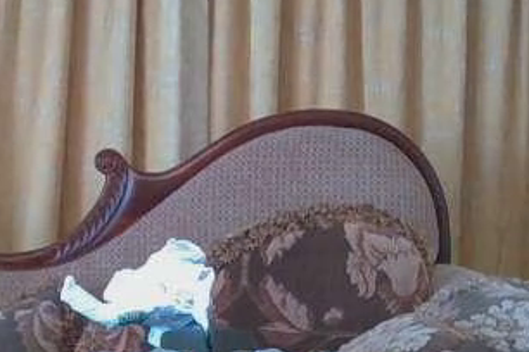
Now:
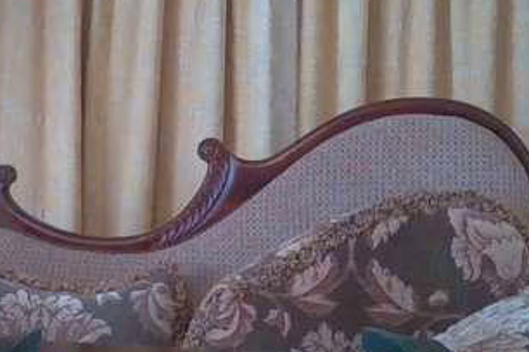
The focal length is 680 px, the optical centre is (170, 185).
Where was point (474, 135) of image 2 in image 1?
[375, 148]
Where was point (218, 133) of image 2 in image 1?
[125, 145]
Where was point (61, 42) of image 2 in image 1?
out of view
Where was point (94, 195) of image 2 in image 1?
out of view
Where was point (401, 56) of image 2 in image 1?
[313, 69]
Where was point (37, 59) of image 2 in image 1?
out of view
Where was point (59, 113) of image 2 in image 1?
out of view
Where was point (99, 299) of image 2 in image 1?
out of view
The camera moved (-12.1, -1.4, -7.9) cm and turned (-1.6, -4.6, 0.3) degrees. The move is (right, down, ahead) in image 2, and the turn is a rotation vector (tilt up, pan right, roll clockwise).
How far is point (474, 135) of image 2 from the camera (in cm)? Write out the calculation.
Match in image 1: (375, 148)
Lens distortion: small
Without the rotation = (375, 148) rotated by (1.6, 4.6, -0.3) degrees = (436, 126)
Disparity in x = 436 - 474 = -38 px
Pixels from centre = 436 - 170 = 266 px
Depth = (focal length * move right - pixels from centre * move ahead) / disparity = (680 * (-12.1) - 266 * (-7.9)) / (-38) = (-8228 - (-2101.4)) / (-38) = -6126.6 / (-38) = 161.2 cm
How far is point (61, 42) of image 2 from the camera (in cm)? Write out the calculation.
Match in image 1: out of view, so can't triangulate
Estimated depth ≈ 228.6 cm
